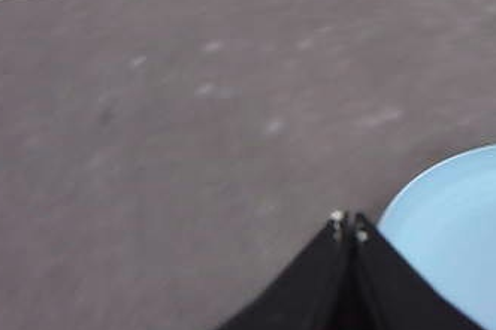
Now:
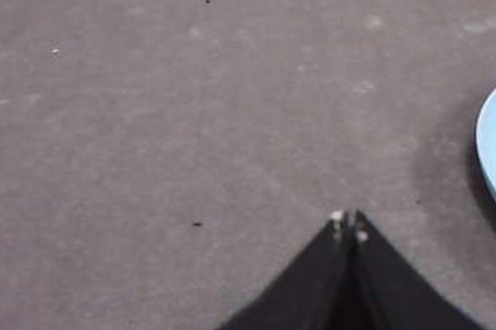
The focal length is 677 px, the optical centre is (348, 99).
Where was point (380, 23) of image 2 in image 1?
[280, 126]
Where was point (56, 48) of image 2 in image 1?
out of view
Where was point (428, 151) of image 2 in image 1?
hidden
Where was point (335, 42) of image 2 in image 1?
[237, 155]
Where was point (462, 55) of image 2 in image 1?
[359, 155]
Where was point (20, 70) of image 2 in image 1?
out of view
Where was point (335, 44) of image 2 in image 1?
[237, 157]
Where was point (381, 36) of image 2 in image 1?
[282, 142]
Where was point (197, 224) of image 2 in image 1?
out of view
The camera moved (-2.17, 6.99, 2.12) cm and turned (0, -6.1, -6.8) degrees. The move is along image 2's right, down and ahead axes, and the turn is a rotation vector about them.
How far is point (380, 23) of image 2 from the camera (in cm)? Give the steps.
Same point in image 1: (280, 126)
Lens distortion: small
Corrected for the turn = (280, 126) rotated by (0, 6.1, 6.8) degrees = (349, 122)
Disparity in y = 122 - 23 = 99 px
Pixels from centre = 122 - 99 = 23 px
Depth = (focal length · move down - pixels from centre · move ahead) / disparity = (677 · 6.99 - 23 · 2.12) / 99 = (4732.23 - 48.76) / 99 = 4683.47 / 99 = 47.3 cm
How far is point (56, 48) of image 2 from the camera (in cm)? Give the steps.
Same point in image 1: out of view, so can't triangulate
Estimated depth ≈ 43.4 cm
